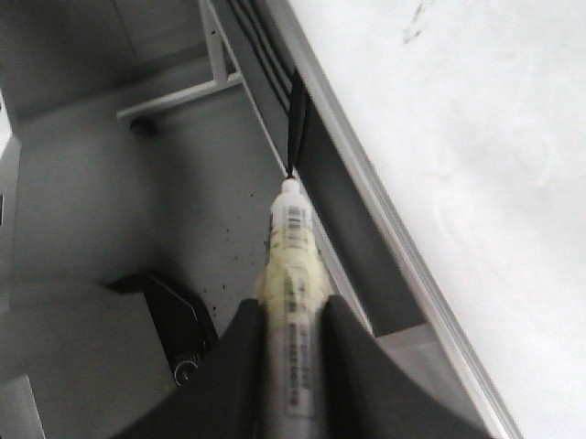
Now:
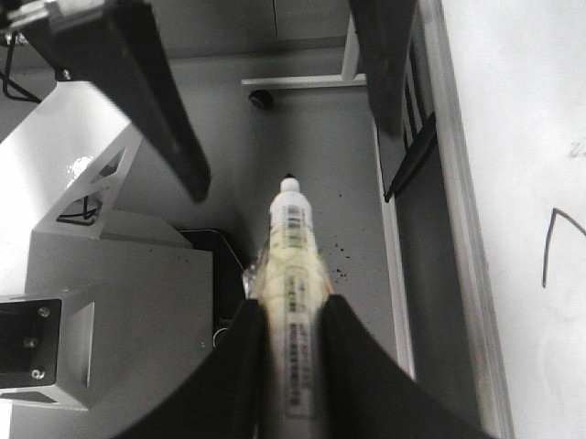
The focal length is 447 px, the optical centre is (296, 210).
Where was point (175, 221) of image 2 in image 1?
[94, 277]
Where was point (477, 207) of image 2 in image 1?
[348, 119]
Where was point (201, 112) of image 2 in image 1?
[85, 160]
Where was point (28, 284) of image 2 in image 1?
out of view
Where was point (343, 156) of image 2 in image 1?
[243, 157]
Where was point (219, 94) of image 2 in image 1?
[97, 137]
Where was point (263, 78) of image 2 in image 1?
[138, 104]
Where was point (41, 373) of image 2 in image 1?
out of view
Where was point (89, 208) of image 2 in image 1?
out of view
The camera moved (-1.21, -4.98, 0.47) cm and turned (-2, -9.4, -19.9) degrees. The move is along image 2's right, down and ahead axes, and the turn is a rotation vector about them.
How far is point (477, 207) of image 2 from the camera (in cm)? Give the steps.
Same point in image 1: (348, 119)
Lens distortion: small
With the camera's turn undone = (348, 119) rotated by (2, 9.4, 19.9) degrees = (456, 136)
Parallax in y = 136 - 207 = -71 px
Pixels from centre = 136 - 210 = -74 px
Depth = (focal length * move down - pixels from centre * move ahead) / parallax = (447 * (-4.98) - (-74) * 0.47) / (-71) = (-2226.06 - (-34.78)) / (-71) = -2191.28 / (-71) = 30.9 cm
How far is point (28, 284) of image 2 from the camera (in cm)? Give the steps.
Same point in image 1: out of view, so can't triangulate
Depth ~ 49.2 cm
